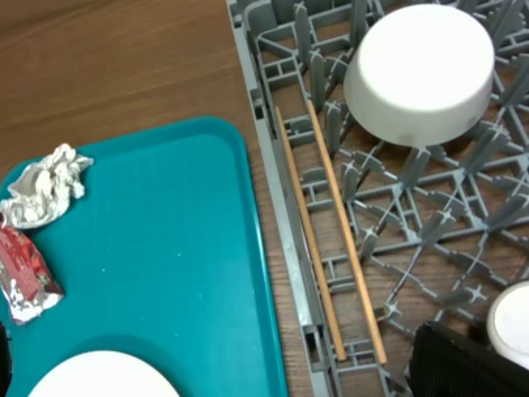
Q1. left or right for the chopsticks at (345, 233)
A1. Right!

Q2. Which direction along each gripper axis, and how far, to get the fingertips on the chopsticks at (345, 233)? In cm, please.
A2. You'd move 11.6 centimetres right, 11.5 centimetres down and 24.5 centimetres forward.

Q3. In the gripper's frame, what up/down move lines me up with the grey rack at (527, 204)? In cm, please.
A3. For the arm to point straight at the grey rack at (527, 204), its up/down shift in the end effector's frame is 6.8 centimetres down.

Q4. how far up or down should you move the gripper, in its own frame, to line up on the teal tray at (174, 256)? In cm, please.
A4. The gripper's vertical error to the teal tray at (174, 256), expressed in its own frame, is 16.9 centimetres down.

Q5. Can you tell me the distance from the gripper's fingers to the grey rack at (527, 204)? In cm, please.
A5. Roughly 32.1 centimetres.

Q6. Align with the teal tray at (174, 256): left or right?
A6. The teal tray at (174, 256)? left.

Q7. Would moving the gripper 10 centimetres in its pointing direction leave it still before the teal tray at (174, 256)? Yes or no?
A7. yes

